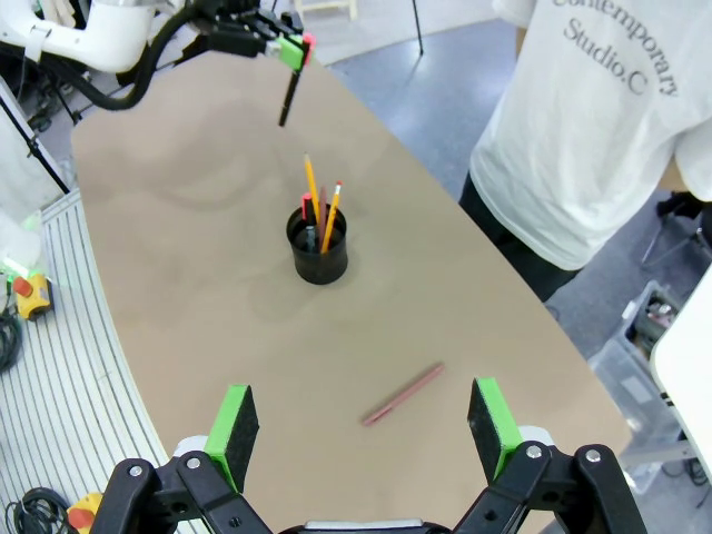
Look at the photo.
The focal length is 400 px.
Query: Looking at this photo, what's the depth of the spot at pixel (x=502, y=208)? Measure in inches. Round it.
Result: Around 30 in.
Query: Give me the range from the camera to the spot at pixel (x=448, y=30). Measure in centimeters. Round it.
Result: 246 cm, roughly.
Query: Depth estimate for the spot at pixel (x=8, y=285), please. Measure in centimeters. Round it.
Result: 69 cm.
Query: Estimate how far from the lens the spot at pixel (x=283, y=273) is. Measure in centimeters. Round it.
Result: Roughly 62 cm.
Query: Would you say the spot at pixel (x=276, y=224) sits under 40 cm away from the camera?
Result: No
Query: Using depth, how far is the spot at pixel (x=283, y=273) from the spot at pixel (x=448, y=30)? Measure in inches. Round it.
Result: My estimate is 105 in.
